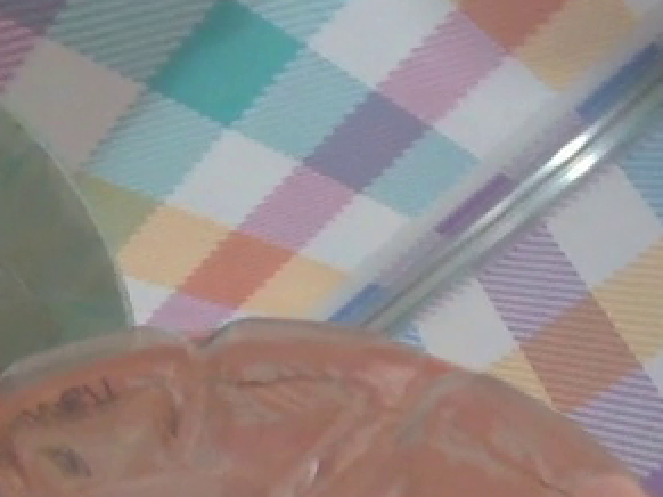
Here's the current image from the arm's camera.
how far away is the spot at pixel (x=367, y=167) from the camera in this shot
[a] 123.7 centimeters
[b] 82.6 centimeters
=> [b]
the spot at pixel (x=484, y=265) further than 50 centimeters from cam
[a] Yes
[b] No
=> [a]
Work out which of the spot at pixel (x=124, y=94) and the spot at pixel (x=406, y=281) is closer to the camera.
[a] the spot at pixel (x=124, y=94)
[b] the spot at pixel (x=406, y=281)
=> [a]
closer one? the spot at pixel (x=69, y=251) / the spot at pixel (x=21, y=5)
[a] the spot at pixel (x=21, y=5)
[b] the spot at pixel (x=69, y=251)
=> [b]
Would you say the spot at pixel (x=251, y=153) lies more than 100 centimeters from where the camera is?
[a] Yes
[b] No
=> [b]
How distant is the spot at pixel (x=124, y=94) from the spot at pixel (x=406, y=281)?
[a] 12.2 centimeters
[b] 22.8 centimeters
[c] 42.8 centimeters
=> [c]
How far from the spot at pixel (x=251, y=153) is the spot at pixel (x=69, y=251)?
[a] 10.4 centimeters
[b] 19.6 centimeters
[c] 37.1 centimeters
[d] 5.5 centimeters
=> [c]
